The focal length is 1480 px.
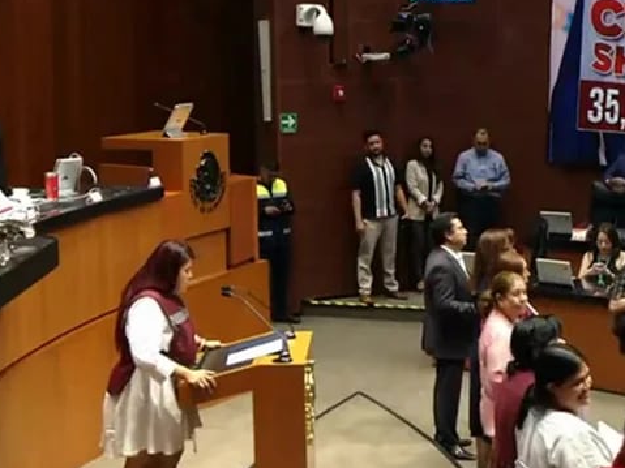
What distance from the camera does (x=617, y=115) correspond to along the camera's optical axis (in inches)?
582

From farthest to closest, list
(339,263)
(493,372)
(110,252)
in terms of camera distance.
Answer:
(339,263), (110,252), (493,372)

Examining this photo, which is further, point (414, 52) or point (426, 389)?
point (414, 52)

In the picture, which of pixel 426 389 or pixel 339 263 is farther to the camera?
pixel 339 263

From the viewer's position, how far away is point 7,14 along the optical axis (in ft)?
45.5

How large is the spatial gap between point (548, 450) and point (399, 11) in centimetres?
1004

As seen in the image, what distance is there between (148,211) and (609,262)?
334 cm

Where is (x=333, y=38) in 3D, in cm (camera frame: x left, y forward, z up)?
(-20, 1402, 184)

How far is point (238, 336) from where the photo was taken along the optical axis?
1149 cm

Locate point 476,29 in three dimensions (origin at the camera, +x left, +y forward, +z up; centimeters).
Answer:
(-161, 1448, 201)

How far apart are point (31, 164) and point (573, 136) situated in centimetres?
525

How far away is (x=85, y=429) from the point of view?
29.5 ft

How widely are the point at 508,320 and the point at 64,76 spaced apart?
8.79 meters

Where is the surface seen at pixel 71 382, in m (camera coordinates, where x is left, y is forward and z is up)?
(1.38, 8.80, -0.86)

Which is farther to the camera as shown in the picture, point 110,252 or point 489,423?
point 110,252

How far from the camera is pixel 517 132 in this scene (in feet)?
48.3

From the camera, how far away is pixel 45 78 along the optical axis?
14355 millimetres

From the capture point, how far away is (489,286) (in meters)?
7.05

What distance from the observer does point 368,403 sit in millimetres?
10262

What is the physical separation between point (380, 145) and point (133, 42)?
2953 mm

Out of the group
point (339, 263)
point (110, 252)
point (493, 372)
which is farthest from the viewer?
point (339, 263)

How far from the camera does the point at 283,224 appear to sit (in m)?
13.4

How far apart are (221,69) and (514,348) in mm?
10884
